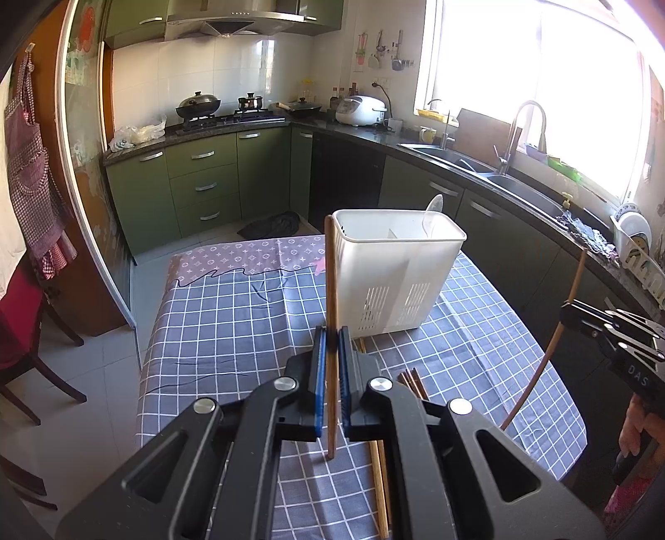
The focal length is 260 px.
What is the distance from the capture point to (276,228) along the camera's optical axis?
185.8cm

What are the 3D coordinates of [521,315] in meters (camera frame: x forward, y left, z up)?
(0.727, -0.692, -0.156)

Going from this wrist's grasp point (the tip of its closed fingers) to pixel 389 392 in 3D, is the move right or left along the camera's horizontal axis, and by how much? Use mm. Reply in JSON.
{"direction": "right", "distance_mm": 19}

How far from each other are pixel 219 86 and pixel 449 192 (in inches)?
73.25

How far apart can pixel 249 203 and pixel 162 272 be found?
788mm

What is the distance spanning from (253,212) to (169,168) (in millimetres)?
728

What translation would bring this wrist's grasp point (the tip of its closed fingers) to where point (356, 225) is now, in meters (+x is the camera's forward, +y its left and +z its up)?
(0.150, -0.030, 0.087)

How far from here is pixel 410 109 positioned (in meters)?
1.371

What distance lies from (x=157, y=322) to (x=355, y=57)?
7.033ft

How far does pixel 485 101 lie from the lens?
39.74 inches

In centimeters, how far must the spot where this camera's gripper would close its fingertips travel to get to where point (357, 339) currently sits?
21.1

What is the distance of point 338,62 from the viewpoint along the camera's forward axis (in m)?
1.552

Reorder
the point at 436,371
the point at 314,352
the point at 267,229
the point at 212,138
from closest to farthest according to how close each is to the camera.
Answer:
the point at 314,352, the point at 436,371, the point at 212,138, the point at 267,229

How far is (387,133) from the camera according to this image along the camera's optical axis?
133.6cm

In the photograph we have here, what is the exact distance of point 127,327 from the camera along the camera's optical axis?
106.0 centimetres

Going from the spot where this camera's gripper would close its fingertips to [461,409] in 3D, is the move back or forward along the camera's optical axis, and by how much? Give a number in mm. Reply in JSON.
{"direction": "back", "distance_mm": 67}

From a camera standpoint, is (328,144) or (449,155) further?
(328,144)

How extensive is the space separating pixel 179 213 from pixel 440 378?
1718 millimetres

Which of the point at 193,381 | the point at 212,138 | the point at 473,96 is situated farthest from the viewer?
the point at 212,138

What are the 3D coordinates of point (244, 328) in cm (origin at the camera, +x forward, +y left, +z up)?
(33.0, 11.7, -7.7)

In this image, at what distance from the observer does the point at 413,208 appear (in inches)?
40.13

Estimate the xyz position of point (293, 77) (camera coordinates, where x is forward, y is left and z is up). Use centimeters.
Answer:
(176.4, 32.9, 172.0)

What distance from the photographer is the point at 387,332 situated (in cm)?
34.2

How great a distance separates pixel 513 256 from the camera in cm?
70.4

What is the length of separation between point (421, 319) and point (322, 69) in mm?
2260

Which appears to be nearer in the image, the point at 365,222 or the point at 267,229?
the point at 365,222

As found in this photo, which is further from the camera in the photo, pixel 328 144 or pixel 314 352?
pixel 328 144
